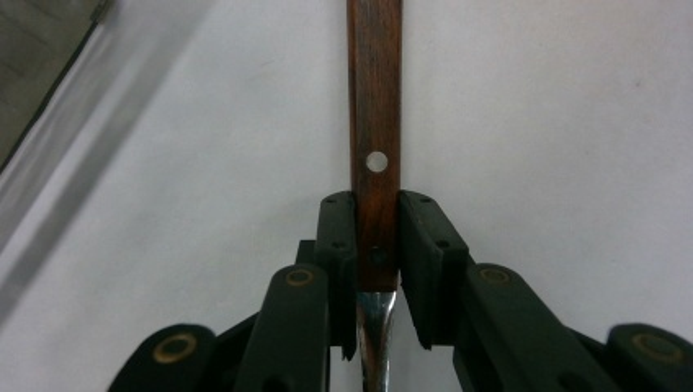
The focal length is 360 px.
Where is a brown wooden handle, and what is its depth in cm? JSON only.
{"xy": [378, 265], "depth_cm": 9.0}
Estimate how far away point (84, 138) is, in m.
0.11
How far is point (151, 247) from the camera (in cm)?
11.1
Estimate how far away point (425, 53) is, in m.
0.11
